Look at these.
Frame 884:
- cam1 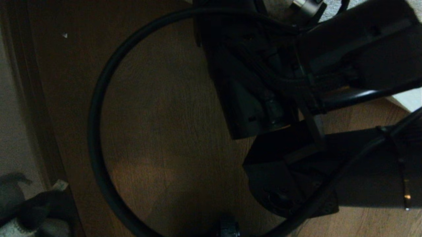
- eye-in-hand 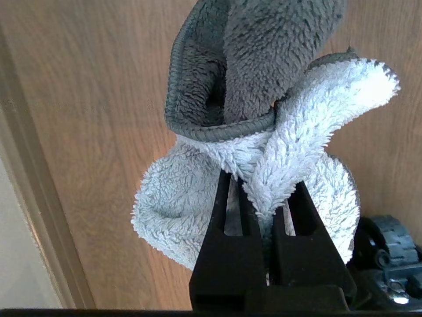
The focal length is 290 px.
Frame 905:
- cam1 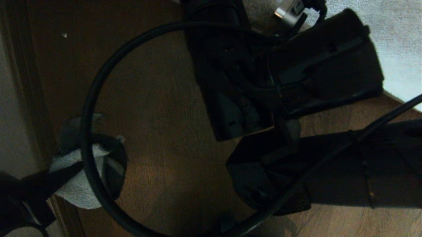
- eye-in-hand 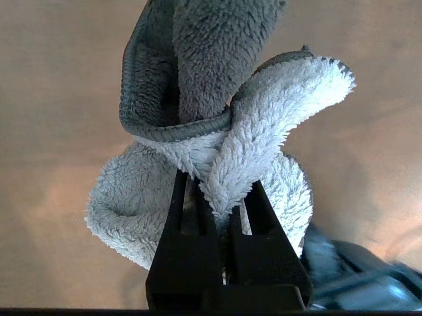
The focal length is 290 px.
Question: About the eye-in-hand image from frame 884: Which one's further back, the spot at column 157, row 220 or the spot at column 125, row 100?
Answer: the spot at column 125, row 100

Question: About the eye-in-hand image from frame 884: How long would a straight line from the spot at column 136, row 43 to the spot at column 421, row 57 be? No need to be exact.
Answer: 48 cm

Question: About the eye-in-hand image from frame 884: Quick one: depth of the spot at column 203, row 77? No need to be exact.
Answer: 13 cm

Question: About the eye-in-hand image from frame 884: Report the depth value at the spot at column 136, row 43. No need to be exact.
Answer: 45 cm

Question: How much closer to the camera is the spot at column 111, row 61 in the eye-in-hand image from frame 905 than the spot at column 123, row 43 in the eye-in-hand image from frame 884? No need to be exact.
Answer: 11 cm

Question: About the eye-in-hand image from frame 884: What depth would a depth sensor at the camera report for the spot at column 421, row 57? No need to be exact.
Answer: 47 cm

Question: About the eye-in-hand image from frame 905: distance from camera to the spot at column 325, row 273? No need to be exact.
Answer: 49 cm

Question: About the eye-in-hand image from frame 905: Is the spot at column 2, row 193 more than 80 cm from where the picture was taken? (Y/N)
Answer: N

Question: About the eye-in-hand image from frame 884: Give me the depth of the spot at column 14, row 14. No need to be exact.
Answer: 42 cm

